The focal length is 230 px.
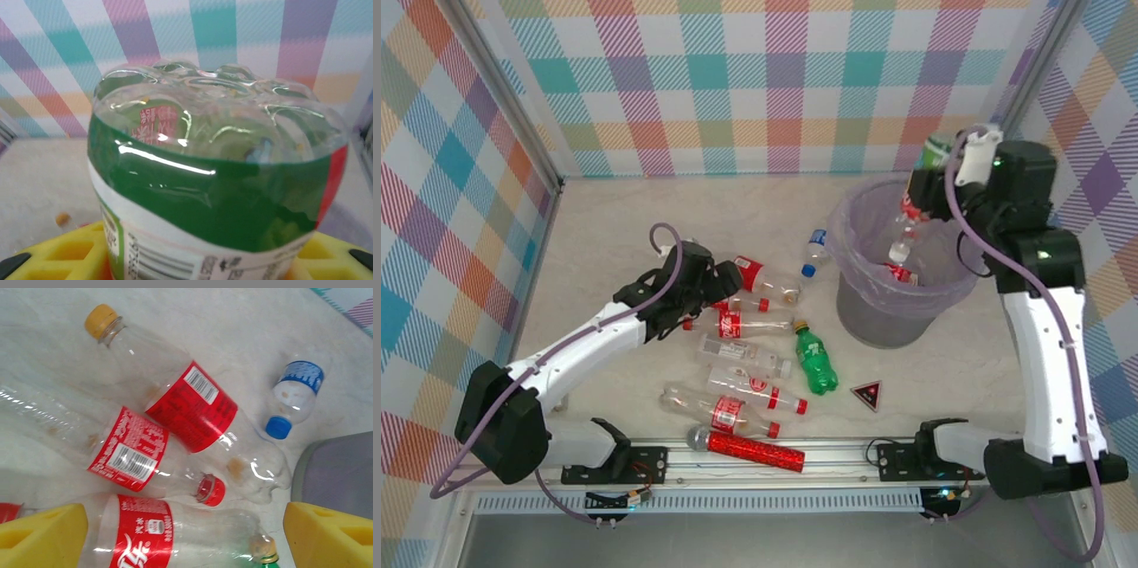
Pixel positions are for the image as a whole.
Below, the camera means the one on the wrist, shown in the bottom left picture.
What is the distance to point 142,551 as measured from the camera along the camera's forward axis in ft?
0.543

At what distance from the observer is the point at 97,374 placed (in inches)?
9.07

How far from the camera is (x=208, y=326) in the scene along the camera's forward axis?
311 mm

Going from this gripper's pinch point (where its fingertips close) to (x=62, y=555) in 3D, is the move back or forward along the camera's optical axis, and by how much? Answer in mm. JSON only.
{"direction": "back", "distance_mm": 17}

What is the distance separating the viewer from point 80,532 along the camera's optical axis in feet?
0.291

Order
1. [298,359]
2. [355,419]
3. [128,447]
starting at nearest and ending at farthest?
1. [128,447]
2. [298,359]
3. [355,419]

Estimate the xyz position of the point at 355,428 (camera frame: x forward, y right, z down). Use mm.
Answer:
(456, 347, -1)

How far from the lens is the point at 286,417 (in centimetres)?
32.0

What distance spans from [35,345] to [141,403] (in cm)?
11.0

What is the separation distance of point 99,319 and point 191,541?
207 mm

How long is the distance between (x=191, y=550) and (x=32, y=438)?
0.167 metres

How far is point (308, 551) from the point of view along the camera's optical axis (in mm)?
76

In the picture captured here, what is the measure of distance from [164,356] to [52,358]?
0.118 metres

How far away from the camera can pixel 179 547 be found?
184 mm

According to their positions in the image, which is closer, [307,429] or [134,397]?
[134,397]

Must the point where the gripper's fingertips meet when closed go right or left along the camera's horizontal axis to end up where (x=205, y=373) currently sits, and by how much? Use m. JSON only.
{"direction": "right", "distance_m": 0.020}

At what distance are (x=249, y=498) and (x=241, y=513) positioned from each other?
20 millimetres

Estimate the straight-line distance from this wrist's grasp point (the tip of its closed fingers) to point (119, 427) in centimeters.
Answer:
9.9

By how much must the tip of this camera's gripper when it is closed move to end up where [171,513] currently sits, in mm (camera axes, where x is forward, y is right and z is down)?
(98, -11, 35)

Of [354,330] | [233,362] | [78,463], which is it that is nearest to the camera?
[78,463]

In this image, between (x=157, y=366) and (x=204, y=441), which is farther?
(x=157, y=366)

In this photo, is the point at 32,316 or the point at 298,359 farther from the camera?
the point at 298,359

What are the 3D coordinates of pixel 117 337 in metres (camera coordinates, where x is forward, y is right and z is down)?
(0.211, -0.061, -0.085)

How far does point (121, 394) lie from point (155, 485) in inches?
4.11

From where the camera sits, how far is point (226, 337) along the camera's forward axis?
32.4 cm

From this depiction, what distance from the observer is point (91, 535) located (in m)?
0.163

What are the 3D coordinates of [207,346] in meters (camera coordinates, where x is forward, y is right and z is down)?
(0.305, 0.033, -0.109)
